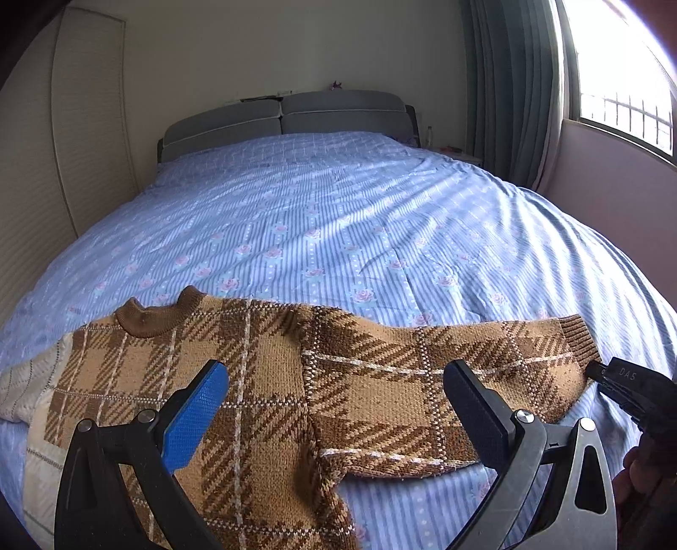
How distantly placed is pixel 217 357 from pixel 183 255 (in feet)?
0.75

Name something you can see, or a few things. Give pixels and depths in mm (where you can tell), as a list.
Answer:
- curtain (512, 93)
- wardrobe (84, 148)
- brown plaid knit sweater (271, 381): 188 mm
- grey headboard (287, 119): 1455 mm
- blue striped floral sheet (359, 220): 416 mm

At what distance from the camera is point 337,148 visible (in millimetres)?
1115

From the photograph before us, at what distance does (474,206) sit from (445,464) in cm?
50.5

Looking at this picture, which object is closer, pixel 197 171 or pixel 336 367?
pixel 336 367

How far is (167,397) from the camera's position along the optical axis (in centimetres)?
17.6

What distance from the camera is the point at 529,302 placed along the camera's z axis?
0.815 feet

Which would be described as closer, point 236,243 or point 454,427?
point 454,427

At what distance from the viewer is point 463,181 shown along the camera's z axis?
669 millimetres

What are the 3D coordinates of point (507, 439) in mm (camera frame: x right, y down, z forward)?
(53, 47, 56)

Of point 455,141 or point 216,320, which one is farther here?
point 455,141

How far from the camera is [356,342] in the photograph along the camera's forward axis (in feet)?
0.69

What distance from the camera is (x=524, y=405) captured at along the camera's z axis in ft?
0.52

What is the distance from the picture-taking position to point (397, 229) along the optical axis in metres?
0.39

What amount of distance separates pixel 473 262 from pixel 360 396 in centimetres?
24.3

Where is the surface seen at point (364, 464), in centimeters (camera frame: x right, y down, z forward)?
(1.7, 10.5, 12.7)

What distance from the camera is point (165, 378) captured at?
191 millimetres

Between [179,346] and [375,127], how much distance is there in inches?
68.20
